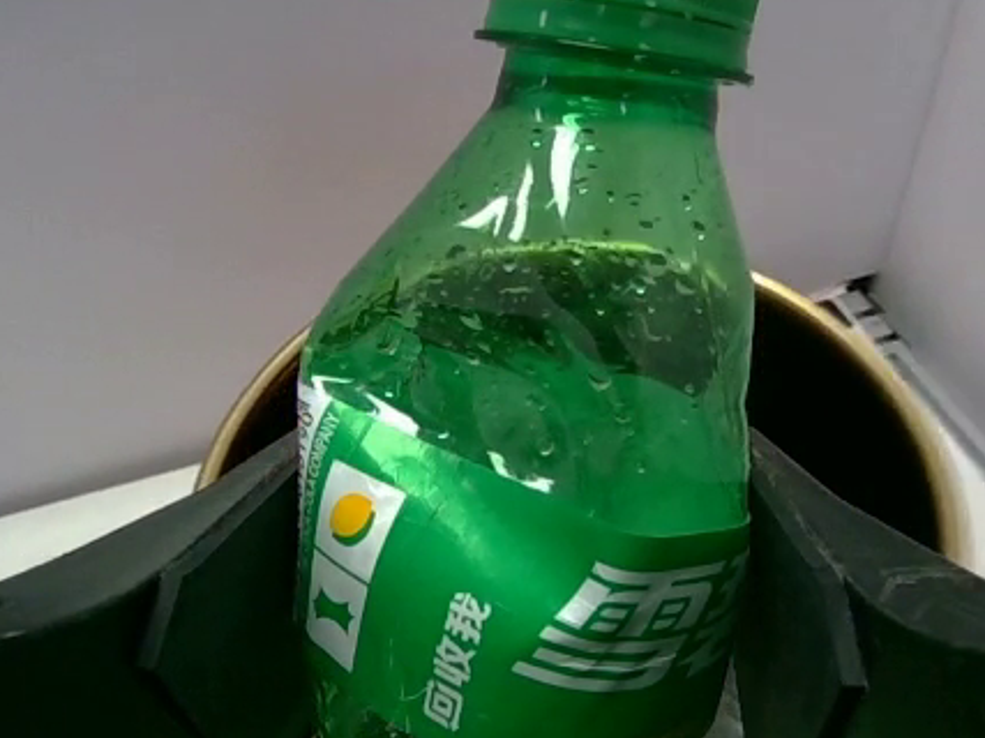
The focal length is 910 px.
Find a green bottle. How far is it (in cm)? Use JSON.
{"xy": [536, 450], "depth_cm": 9.6}
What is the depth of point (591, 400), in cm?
9.8
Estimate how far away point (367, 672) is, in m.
0.10
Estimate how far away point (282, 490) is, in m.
0.11
